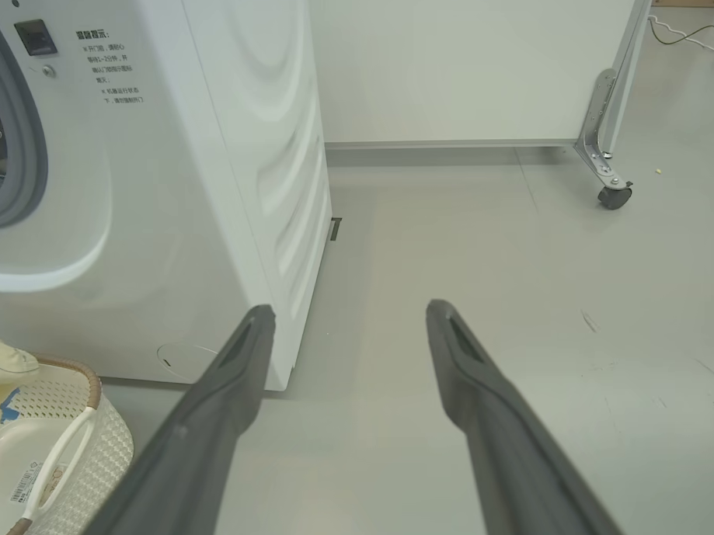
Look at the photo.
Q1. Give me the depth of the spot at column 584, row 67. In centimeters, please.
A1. It's roughly 79.0 cm from the lens.

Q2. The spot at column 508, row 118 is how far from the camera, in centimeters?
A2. The spot at column 508, row 118 sits about 87.3 cm away.

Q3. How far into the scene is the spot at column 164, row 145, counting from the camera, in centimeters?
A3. Approximately 27.5 cm.

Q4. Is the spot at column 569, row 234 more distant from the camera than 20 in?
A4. Yes

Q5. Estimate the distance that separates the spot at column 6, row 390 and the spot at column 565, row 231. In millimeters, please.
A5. About 965 mm, straight-line.

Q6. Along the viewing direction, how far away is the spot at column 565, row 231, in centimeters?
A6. It's roughly 77.5 cm from the lens.

